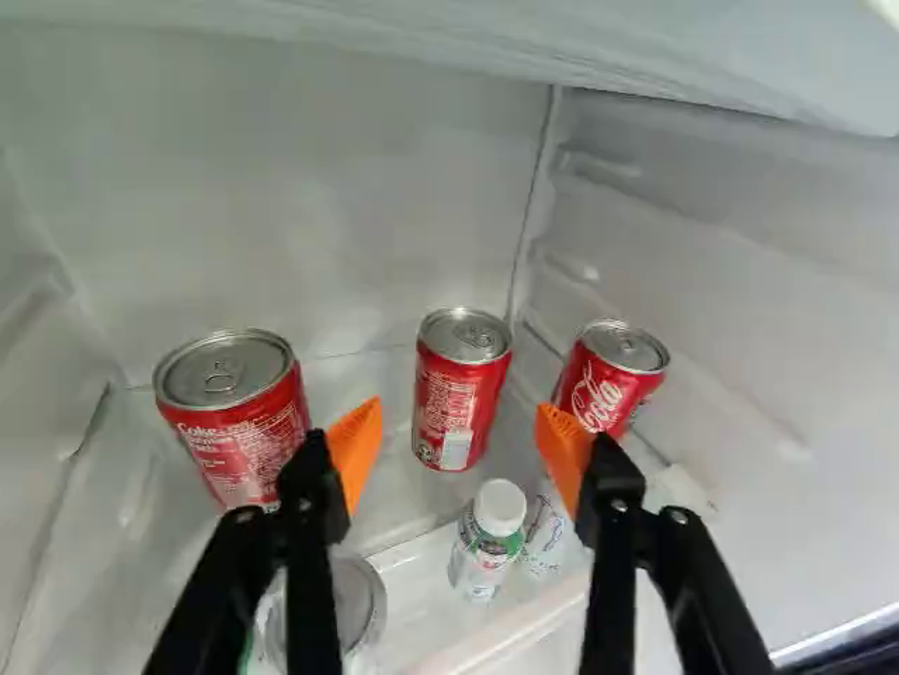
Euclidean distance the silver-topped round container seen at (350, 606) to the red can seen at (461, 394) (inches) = 5.1
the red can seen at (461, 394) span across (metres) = 0.051
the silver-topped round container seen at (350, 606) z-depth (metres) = 0.182
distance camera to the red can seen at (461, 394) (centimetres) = 18.9
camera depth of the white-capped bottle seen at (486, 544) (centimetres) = 25.8
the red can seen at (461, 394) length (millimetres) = 110
